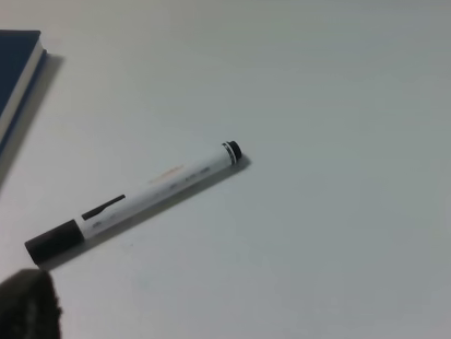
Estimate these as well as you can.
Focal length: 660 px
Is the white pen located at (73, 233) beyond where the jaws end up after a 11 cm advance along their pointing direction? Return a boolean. true
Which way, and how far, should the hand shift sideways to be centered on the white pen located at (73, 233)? left: 13.3 cm
